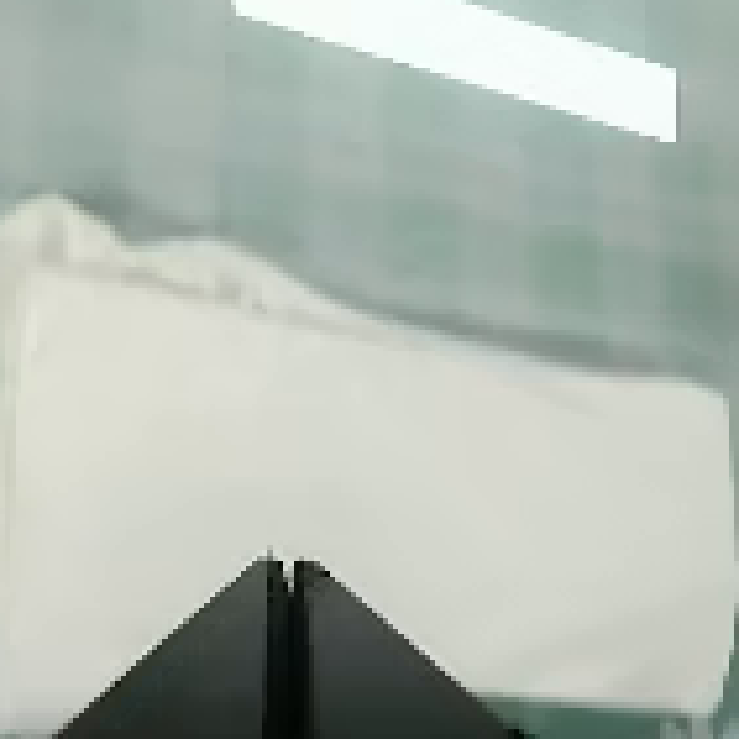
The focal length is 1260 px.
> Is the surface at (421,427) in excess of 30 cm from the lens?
Yep.
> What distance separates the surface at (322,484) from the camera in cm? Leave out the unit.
49.1
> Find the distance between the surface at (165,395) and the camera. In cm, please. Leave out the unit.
46.8
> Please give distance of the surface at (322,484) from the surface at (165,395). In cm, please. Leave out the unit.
7.2
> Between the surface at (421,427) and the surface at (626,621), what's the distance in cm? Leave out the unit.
12.7
